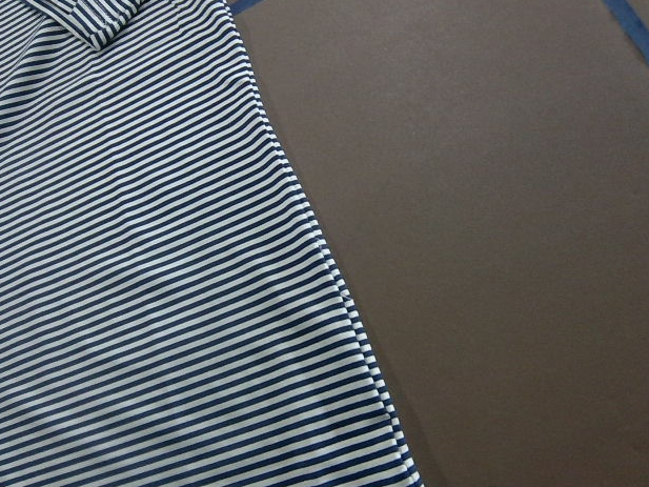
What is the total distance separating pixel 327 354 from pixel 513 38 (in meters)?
0.204

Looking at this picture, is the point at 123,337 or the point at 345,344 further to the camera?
the point at 123,337

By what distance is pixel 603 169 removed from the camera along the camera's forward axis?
245 mm

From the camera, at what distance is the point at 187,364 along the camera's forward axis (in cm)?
27.9

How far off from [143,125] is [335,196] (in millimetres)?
142

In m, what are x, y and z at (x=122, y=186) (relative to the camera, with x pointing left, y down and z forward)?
(0.132, -0.037, 0.316)

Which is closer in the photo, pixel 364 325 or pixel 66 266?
pixel 364 325

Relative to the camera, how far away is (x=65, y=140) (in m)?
0.337

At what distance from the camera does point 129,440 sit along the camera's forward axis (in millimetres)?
278

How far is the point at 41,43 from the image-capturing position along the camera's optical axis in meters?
0.356

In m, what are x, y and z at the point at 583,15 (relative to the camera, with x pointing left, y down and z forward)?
(-0.141, -0.125, 0.264)

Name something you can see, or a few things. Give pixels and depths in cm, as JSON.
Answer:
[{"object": "striped cloth", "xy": [143, 305], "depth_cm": 29.5}]

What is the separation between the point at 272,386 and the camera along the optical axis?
26.3 cm

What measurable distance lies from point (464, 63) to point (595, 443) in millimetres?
206

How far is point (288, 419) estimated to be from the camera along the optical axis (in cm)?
25.7

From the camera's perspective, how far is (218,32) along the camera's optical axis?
31.9cm

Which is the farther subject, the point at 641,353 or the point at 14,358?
the point at 14,358

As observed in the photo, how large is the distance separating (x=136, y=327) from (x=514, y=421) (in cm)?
21.5
